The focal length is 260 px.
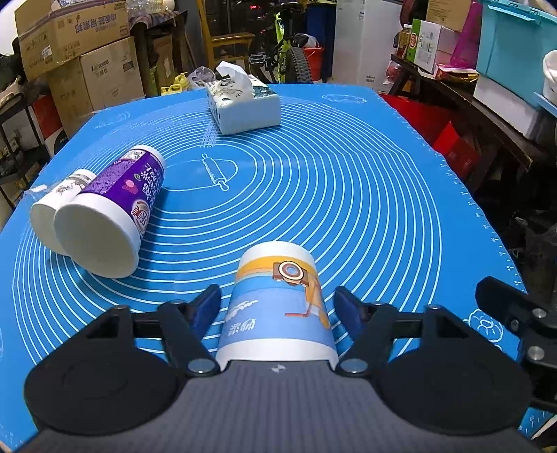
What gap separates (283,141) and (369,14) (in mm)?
1244

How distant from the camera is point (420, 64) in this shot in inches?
30.07

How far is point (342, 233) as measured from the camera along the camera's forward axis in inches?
8.81

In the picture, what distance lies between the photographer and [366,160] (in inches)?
11.87

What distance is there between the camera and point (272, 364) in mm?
61

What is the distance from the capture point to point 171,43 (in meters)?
1.268

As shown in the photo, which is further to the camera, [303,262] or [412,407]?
[303,262]

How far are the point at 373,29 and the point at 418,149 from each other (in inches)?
46.17

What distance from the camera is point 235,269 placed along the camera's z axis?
0.654ft

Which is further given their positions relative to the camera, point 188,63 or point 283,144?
point 188,63

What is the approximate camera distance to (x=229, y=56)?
6.814ft

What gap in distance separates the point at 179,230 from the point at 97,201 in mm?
88

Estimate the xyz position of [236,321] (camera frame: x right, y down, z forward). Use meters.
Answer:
(-0.019, 0.040, 0.107)

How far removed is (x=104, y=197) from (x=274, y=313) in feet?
0.480

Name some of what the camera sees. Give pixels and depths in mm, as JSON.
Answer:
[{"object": "blue-and-yellow paper cup", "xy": [278, 299], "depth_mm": 113}]

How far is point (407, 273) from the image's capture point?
19.5cm

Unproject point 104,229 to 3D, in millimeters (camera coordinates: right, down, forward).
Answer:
(-122, 0, 152)

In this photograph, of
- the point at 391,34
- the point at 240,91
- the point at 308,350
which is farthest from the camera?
the point at 391,34
